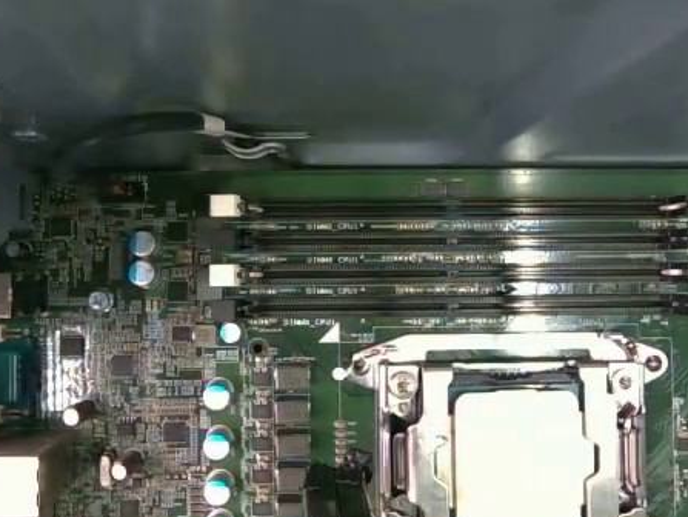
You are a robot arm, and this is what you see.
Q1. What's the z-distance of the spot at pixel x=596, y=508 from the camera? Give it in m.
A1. ~0.195 meters.

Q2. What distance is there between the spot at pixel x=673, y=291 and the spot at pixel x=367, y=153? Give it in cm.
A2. ~10.8 centimeters.

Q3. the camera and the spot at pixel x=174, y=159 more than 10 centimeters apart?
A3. Yes.

